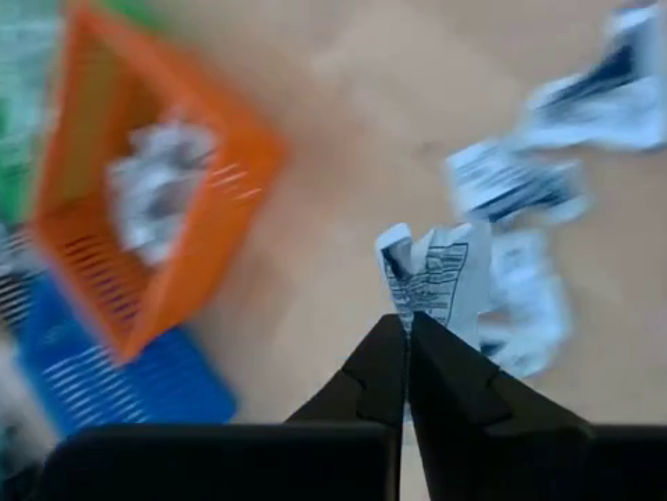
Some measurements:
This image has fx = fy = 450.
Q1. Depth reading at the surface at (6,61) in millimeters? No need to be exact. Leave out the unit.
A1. 307

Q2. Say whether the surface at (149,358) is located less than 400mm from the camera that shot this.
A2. Yep.

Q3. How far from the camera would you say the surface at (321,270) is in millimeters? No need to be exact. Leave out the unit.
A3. 238

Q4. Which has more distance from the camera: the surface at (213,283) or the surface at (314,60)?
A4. surface at (213,283)

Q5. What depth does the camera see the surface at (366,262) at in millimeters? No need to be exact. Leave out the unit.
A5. 220

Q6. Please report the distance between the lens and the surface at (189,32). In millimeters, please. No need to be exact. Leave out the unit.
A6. 265

